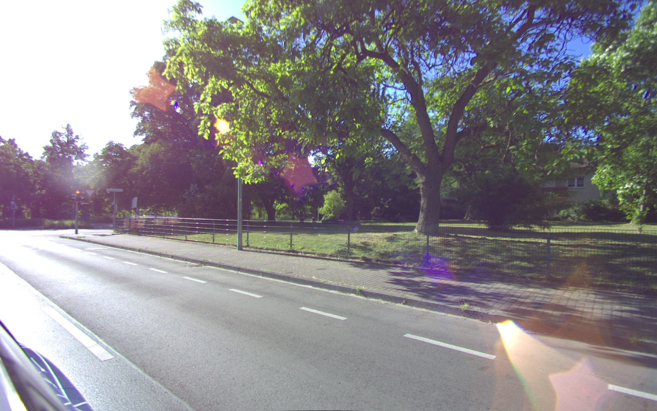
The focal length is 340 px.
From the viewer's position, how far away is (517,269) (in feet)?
25.1

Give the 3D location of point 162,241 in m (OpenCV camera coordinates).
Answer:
(-8.45, 1.91, 17.88)

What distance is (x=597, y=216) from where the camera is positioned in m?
35.3

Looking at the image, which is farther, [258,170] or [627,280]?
[258,170]

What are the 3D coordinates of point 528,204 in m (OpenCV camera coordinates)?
(8.98, 0.00, 14.98)

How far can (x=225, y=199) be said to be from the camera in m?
21.1

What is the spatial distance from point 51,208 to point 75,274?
6996 cm

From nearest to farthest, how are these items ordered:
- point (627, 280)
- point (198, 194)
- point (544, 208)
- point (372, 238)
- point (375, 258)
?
1. point (627, 280)
2. point (375, 258)
3. point (372, 238)
4. point (544, 208)
5. point (198, 194)

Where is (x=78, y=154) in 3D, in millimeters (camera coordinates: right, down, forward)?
(-37336, -7359, 52093)

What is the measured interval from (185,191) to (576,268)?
2355cm

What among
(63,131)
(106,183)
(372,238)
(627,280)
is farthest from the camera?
(63,131)

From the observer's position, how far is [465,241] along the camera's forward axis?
10.8 meters

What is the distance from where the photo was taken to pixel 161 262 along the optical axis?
11.5 meters

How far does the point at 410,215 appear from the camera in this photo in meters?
33.9

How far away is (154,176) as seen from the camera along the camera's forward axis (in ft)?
78.4

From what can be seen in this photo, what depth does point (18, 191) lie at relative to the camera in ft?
152

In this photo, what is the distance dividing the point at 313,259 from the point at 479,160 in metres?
10.3

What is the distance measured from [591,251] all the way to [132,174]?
25.8m

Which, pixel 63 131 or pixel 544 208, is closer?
pixel 544 208

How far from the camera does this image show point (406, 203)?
3406 cm

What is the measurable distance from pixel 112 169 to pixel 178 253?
19575 mm

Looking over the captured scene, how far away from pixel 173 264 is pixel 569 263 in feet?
35.6
